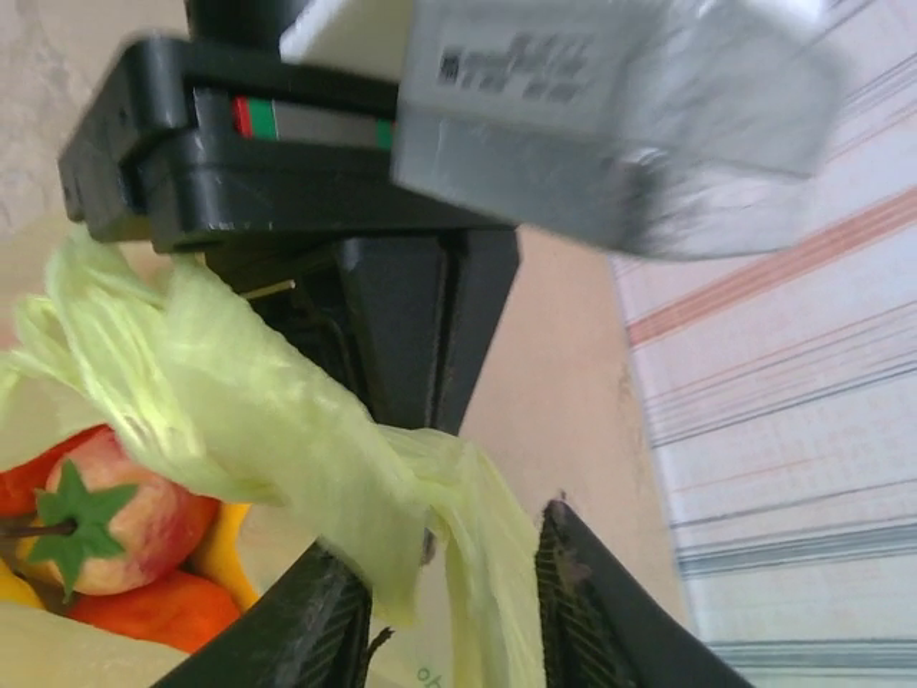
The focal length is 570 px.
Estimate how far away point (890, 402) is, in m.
0.475
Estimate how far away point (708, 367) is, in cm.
60.7
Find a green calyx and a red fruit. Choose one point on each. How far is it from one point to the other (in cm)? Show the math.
Green calyx: pixel (80, 508), depth ~ 19.7 cm
Red fruit: pixel (158, 522), depth ~ 20.7 cm
Offset across the image ~ 2.4 cm
Depth offset = 20.7 - 19.7 = 1.0 cm
Straight-line distance = sqrt(offset across the image**2 + depth offset**2) = sqrt(2.4**2 + 1.0**2) = 2.6 cm
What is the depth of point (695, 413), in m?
0.606
